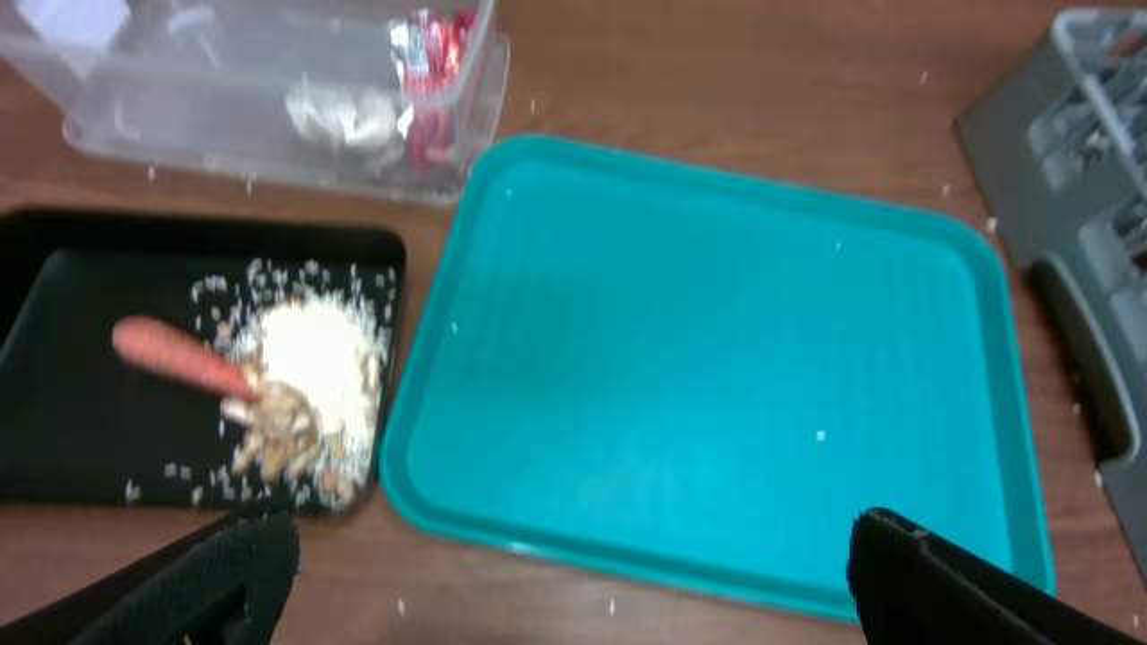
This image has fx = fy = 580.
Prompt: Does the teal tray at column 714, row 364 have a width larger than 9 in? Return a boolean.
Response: True

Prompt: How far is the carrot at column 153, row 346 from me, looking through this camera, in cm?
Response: 35.0 cm.

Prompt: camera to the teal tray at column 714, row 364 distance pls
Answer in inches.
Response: 15.8 in.

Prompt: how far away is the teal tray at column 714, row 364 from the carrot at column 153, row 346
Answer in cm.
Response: 35.5 cm.

